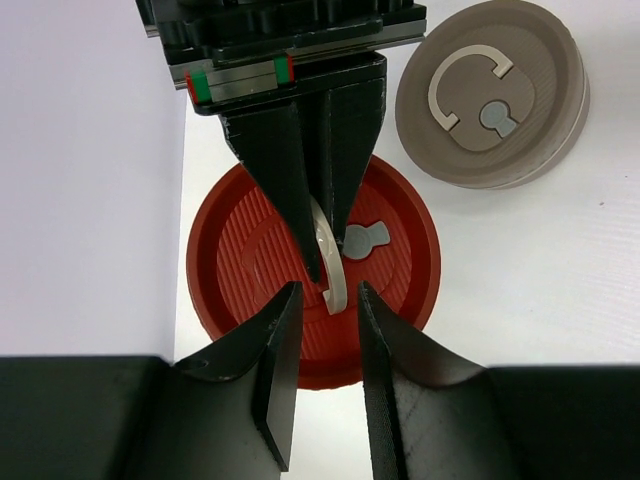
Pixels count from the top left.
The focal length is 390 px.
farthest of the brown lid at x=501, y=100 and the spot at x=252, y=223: brown lid at x=501, y=100
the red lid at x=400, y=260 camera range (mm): 183
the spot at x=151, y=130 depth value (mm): 576
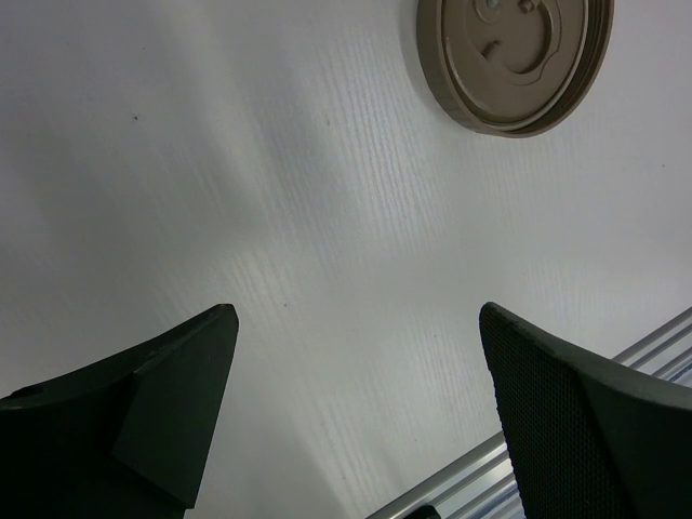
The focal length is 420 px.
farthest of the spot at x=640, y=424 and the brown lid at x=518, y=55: brown lid at x=518, y=55
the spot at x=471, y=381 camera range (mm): 305
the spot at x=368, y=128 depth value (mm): 215
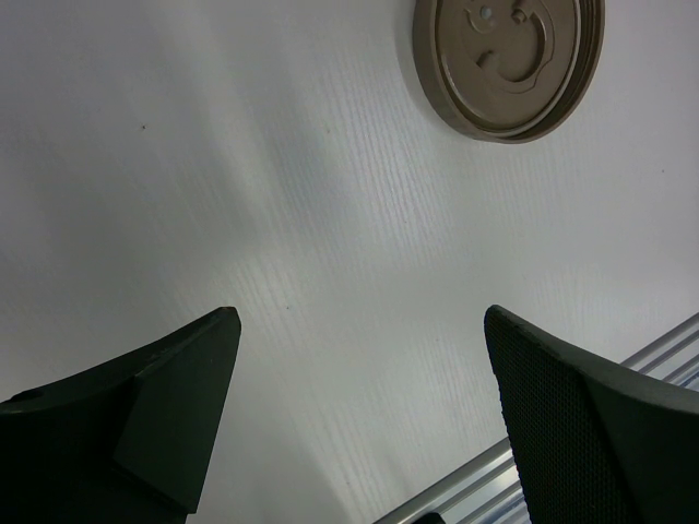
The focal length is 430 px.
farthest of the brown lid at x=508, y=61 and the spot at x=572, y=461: brown lid at x=508, y=61
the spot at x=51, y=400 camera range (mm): 69
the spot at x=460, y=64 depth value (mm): 226
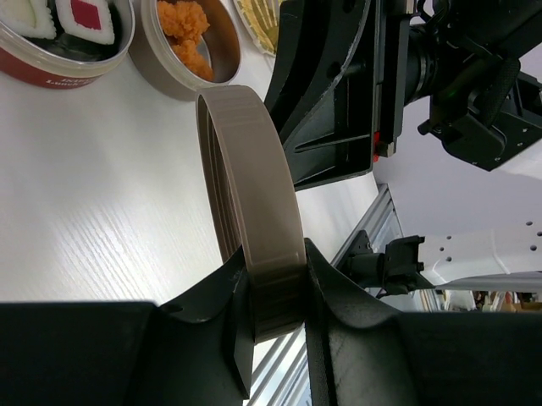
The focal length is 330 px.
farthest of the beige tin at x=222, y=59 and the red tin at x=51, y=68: beige tin
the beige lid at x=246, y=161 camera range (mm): 103
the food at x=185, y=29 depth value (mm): 338
